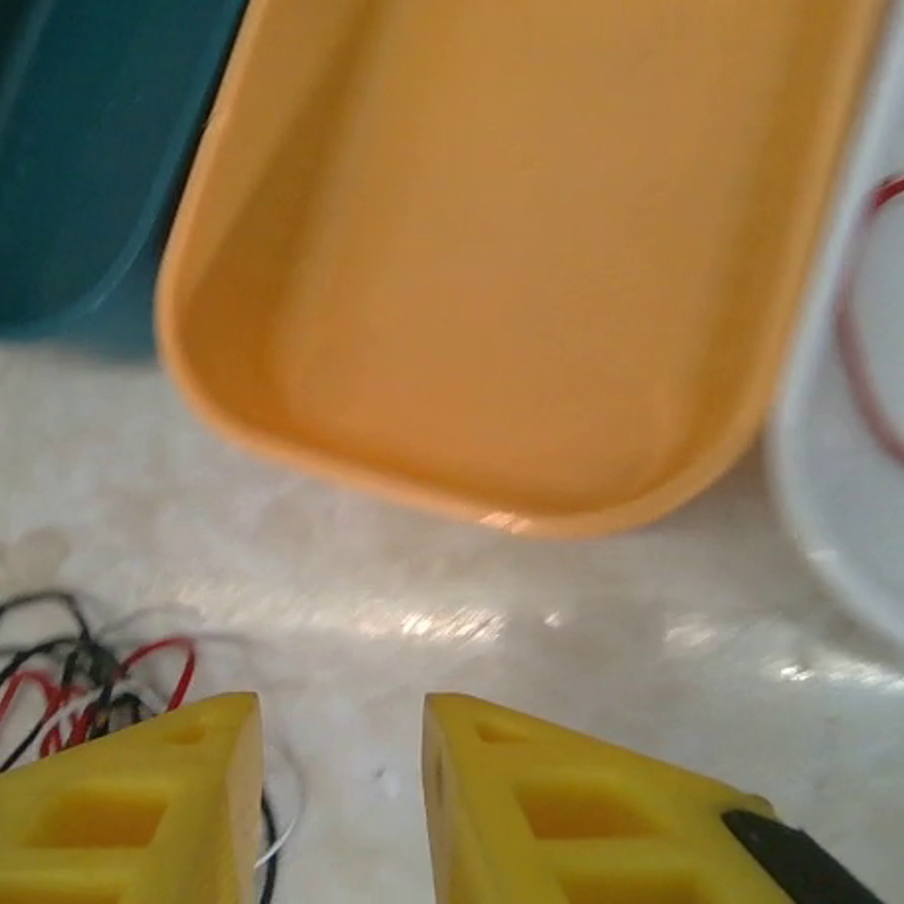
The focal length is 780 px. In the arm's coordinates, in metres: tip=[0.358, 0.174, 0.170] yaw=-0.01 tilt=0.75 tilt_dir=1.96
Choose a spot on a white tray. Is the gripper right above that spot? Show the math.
White tray: pixel (893, 548)
Going straight down, the gripper lands at: (513, 660)
Error right in the picture ≈ 0.105 m
Error up in the picture ≈ 0.030 m
Picture right, in the arm's axes = (cos(yaw), sin(yaw)) = (cos(-0.01), sin(-0.01)) = (1.000, -0.010)
Picture up, in the arm's axes = (-sin(yaw), cos(yaw)) = (0.010, 1.000)
Move = error right × picture right + error up × picture up = 0.105 × (1.000, -0.010) + 0.030 × (0.010, 1.000) = (0.105, 0.029) m
New position = tip + move = (0.358, 0.174) + (0.105, 0.029) = (0.463, 0.203) m
Distance to move = √(0.105² + 0.029²) = 0.109 m
Lined up (within 0.02 m)? 0.109 ≥ 0.02, so no
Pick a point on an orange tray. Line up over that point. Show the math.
Orange tray: pixel (536, 211)
Going straight down, the gripper lands at: (513, 660)
Error right in the picture ≈ 0.018 m
Error up in the picture ≈ 0.145 m
Picture right, in the arm's axes = (cos(yaw), sin(yaw)) = (cos(-0.01), sin(-0.01)) = (1.000, -0.010)
Picture up, in the arm's axes = (-sin(yaw), cos(yaw)) = (0.010, 1.000)
Move = error right × picture right + error up × picture up = 0.018 × (1.000, -0.010) + 0.145 × (0.010, 1.000) = (0.019, 0.145) m
New position = tip + move = (0.358, 0.174) + (0.019, 0.145) = (0.377, 0.319) m
Distance to move = √(0.019² + 0.145²) = 0.146 m
Lined up before moving (within 0.02 m)? 0.146 ≥ 0.02, so no
